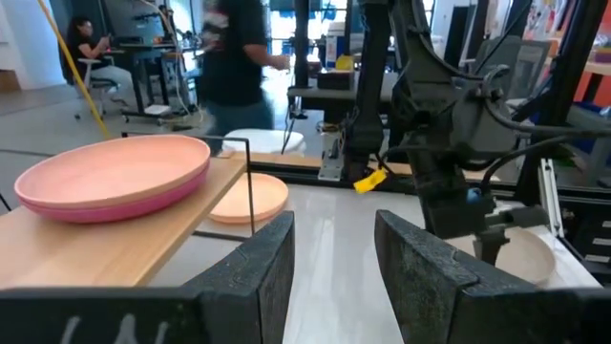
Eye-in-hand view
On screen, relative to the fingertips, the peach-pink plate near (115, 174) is higher.
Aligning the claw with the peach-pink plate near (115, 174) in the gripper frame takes 9.9 in to the left and 2.9 in down.
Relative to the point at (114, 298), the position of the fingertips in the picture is higher.
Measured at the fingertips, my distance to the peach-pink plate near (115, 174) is 14.6 in.
